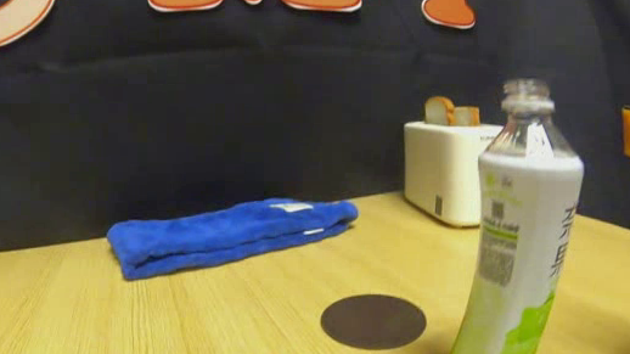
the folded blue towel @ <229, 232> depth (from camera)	19.7 inches
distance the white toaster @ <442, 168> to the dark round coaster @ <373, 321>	12.1 inches
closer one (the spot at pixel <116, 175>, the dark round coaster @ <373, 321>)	the dark round coaster @ <373, 321>
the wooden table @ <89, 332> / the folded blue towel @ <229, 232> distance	9.5 inches
